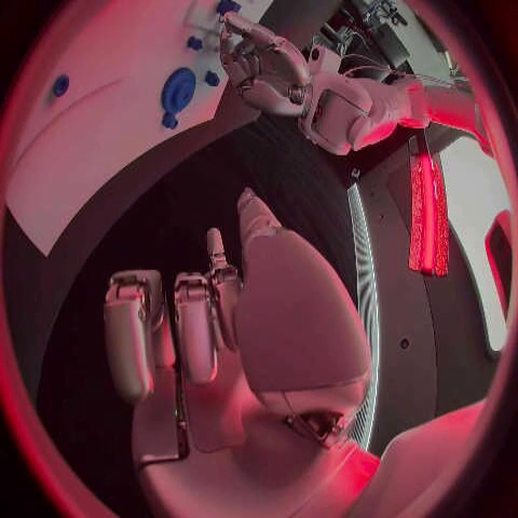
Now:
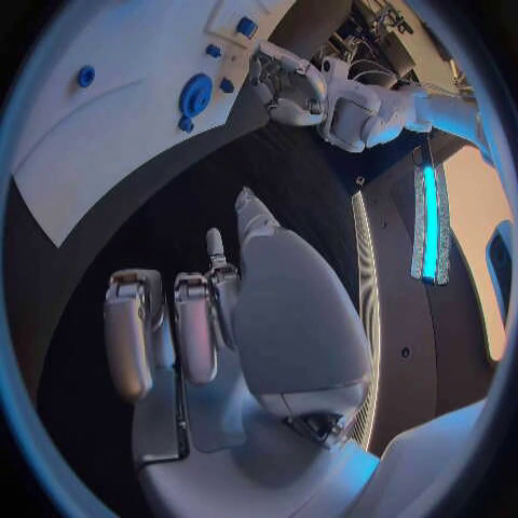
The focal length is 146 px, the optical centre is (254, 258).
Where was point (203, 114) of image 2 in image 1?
[187, 110]
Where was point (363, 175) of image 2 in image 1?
[358, 167]
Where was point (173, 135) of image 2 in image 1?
[157, 133]
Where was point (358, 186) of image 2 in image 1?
[354, 178]
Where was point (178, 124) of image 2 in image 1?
[162, 121]
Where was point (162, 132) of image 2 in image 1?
[145, 130]
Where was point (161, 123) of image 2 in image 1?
[143, 121]
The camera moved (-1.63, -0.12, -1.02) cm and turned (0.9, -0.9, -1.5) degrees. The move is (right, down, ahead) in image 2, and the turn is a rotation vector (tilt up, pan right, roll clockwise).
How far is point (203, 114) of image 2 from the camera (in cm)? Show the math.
Same point in image 1: (187, 110)
Lens distortion: too large to triangulate
Depth ≈ 22.0 cm
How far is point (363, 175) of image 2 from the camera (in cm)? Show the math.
Same point in image 1: (358, 167)
Lens distortion: too large to triangulate
Depth ≈ 204.2 cm
